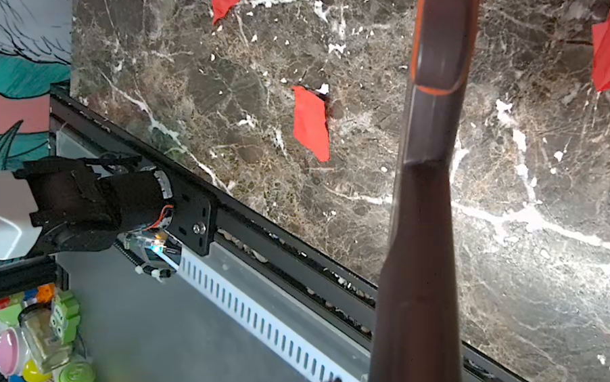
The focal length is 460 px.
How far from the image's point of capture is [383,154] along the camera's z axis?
0.380 m

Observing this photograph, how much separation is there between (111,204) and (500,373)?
42.4 centimetres

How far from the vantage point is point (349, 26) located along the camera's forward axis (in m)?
0.382

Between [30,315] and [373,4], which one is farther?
[30,315]

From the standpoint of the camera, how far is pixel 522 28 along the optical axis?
27.9cm

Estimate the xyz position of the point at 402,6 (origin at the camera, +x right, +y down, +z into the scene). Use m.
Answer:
(0.077, -0.136, 0.342)

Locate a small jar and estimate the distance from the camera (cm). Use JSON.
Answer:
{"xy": [43, 336], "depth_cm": 88.1}

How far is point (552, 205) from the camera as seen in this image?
286 millimetres

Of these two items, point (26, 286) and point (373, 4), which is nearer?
point (373, 4)

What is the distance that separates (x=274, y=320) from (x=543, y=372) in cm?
28.3

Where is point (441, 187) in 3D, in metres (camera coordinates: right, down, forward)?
(0.041, -0.001, 0.130)

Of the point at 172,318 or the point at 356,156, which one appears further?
the point at 172,318

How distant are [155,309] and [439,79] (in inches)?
24.81

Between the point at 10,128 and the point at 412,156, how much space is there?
0.806 m

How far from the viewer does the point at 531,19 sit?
0.274m

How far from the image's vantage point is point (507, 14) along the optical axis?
28.4cm

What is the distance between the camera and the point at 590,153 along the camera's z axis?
0.861 feet

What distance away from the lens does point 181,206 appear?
590mm
